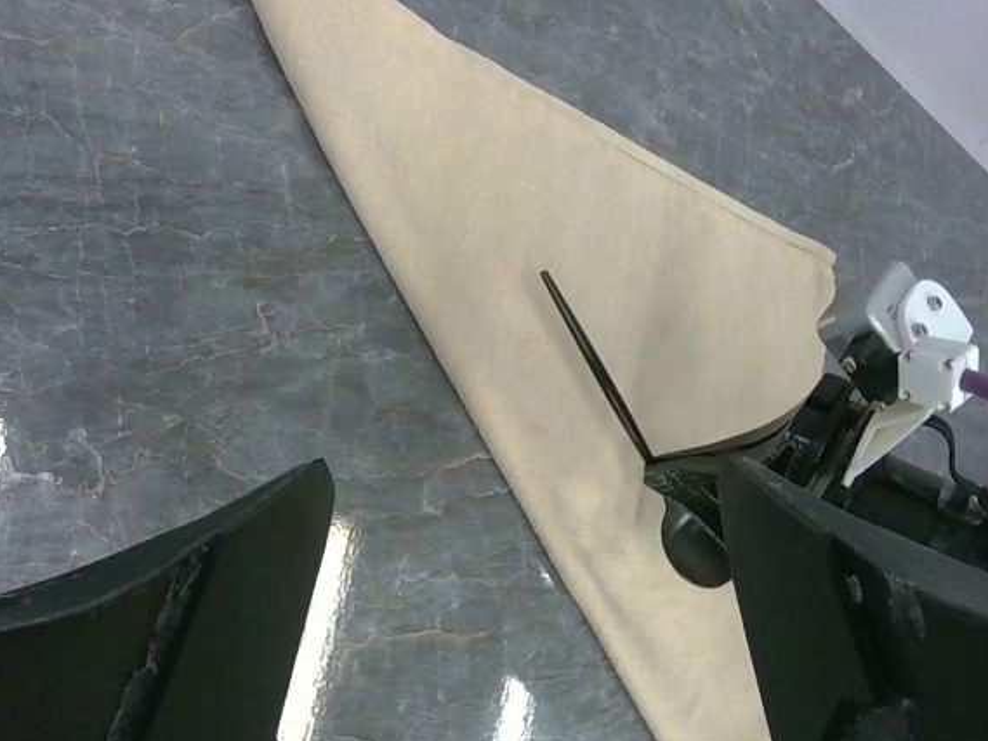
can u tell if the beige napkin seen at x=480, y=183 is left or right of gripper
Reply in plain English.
In the photo, the beige napkin is found to the left of the gripper.
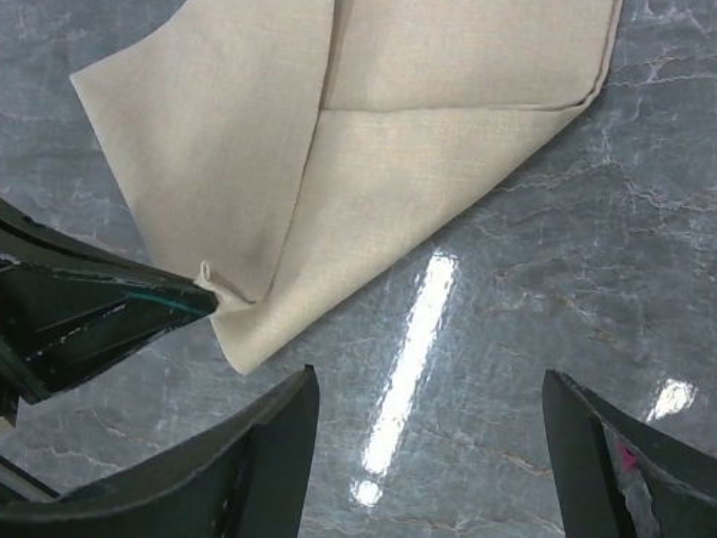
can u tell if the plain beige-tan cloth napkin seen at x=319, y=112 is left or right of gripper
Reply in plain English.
In the photo, the plain beige-tan cloth napkin is found to the left of the gripper.
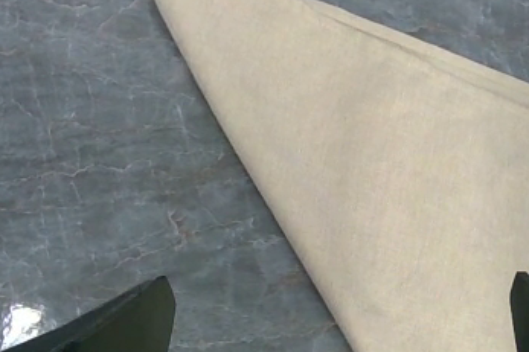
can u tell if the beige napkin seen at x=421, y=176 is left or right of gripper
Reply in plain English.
In the photo, the beige napkin is found to the right of the gripper.
